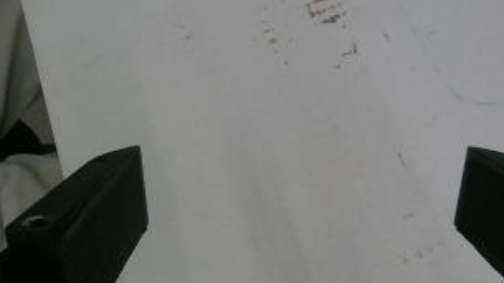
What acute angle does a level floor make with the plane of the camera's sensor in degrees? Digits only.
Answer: 16
